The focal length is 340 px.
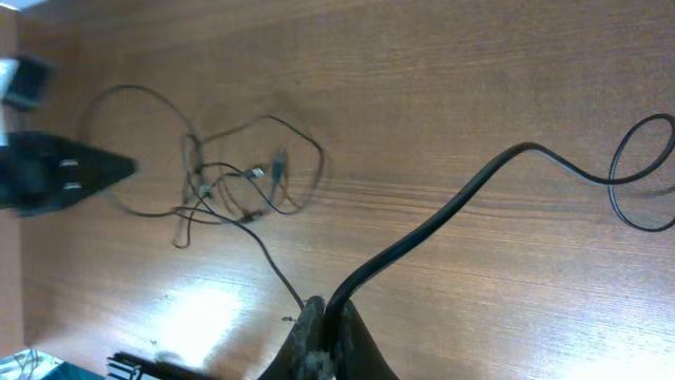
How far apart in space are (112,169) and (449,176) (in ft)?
1.210

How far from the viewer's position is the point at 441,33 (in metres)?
0.414

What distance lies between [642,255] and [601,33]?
23.0 cm

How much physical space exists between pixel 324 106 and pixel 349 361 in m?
0.447

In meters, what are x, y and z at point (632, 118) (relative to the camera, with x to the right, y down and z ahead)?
(0.299, -0.070, 0.340)

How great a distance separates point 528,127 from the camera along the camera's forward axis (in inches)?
14.87

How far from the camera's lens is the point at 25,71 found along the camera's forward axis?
285 mm

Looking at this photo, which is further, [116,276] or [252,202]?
[116,276]

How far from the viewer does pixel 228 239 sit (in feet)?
1.834

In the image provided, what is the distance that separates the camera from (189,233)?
1.952 feet

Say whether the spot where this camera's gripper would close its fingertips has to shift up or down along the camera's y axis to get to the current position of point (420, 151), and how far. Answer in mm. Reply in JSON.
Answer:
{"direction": "up", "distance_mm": 81}

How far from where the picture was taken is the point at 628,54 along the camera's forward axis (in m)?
0.340

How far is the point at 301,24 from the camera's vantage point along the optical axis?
19.47 inches

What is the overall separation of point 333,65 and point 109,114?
0.496m

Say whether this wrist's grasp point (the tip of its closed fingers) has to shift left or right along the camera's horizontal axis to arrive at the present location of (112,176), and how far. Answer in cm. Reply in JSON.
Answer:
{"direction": "left", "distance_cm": 22.1}

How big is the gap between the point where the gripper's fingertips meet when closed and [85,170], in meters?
0.325

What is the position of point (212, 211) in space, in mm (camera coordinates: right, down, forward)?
(-204, 38, 572)

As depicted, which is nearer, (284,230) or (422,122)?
(422,122)

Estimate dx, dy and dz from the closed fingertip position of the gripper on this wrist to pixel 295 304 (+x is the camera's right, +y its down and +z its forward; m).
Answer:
(-0.057, 0.137, 0.414)

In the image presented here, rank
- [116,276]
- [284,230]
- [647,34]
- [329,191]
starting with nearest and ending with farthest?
[647,34], [329,191], [284,230], [116,276]

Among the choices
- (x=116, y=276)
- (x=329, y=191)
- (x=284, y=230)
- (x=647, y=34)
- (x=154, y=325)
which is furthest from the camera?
(x=116, y=276)

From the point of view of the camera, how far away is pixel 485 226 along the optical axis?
1.307ft

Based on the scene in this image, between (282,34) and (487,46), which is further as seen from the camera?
(282,34)

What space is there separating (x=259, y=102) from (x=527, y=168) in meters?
0.378

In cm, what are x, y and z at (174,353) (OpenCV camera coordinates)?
(-29.1, 29.8, 61.7)

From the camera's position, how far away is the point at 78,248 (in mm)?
733

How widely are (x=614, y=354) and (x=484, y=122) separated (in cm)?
27.6
